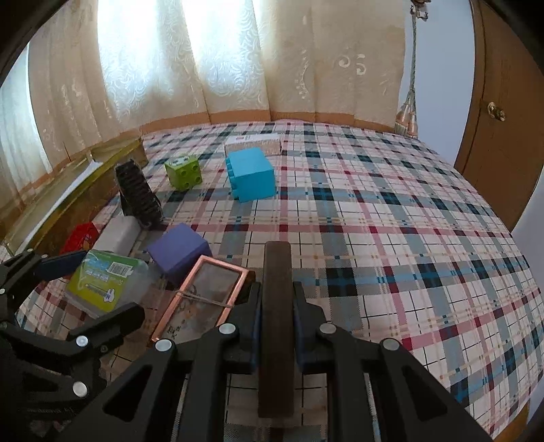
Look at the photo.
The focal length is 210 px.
(1) How big is the depth gap between the point at [319, 164] and the copper-framed case at [207, 292]? (in m) Reply in plain English.
Solution: Behind the copper-framed case at [207, 292], at a greater camera distance, sits the point at [319, 164], by 0.154 m.
(2) How big is the depth gap between the point at [325, 66] and the dark brown flat bar at [277, 269]? (in m) Reply in plain English.
Solution: Behind the dark brown flat bar at [277, 269], at a greater camera distance, sits the point at [325, 66], by 0.218 m.
(3) How big is the depth gap between the point at [230, 188] and the point at [405, 216]? (in m) Reply in plain English.
Solution: Behind the point at [405, 216], at a greater camera distance, sits the point at [230, 188], by 0.039 m.
(4) Please report the distance between the lens and the point at [422, 233]. (in m) Reply in plain English.
Solution: In camera coordinates, the point at [422, 233] has a depth of 0.175 m.
(5) Along the viewing direction, how far away is the point at [110, 211]? (in m) Reply in plain English.
Solution: Seen from the camera, the point at [110, 211] lies at a depth of 0.213 m.
(6) The point at [268, 61] — depth? (in m) Reply in plain English.
Solution: The distance between the lens and the point at [268, 61] is 0.335 m.
(7) Judging from the image, how far is the copper-framed case at [207, 292] from the dark brown flat bar at [277, 269]? (in m) Reply in plain English.
Solution: In the real scene, the copper-framed case at [207, 292] and the dark brown flat bar at [277, 269] are separated by 0.047 m, point to point.
